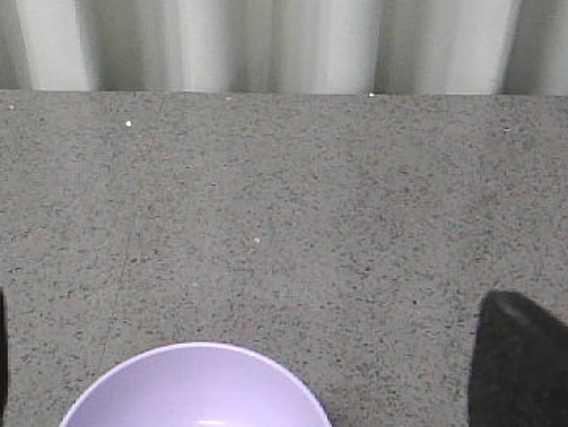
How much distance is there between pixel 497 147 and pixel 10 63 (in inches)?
17.93

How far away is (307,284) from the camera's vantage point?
53.2 centimetres

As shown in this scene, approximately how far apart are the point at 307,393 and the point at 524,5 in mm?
449

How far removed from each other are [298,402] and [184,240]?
0.196 m

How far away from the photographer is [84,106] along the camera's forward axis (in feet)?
2.268

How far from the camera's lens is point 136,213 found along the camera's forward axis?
58.4 centimetres

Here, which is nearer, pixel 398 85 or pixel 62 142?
pixel 62 142

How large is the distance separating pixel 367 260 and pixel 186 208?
0.141 meters

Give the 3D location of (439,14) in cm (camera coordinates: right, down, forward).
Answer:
(14.0, -17.9, 70.4)

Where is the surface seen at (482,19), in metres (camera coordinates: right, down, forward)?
(0.172, -0.169, 0.681)

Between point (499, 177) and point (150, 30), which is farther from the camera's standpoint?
point (150, 30)

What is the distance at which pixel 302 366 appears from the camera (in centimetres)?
48.1

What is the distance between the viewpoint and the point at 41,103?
2.271 feet

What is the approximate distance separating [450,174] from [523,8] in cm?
18.0

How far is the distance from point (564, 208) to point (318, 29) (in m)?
0.255

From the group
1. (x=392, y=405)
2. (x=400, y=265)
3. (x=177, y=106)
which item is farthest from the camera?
(x=177, y=106)

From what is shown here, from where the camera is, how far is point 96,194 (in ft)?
1.969

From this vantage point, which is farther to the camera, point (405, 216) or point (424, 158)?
point (424, 158)

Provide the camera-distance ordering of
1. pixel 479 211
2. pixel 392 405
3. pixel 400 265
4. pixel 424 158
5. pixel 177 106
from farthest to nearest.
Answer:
pixel 177 106 → pixel 424 158 → pixel 479 211 → pixel 400 265 → pixel 392 405

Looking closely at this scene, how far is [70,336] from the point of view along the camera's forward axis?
49.5cm

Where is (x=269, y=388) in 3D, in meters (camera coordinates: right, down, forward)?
(-0.008, 0.089, 0.410)

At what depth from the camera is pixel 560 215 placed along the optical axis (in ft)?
1.940

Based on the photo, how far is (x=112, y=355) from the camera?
483 millimetres
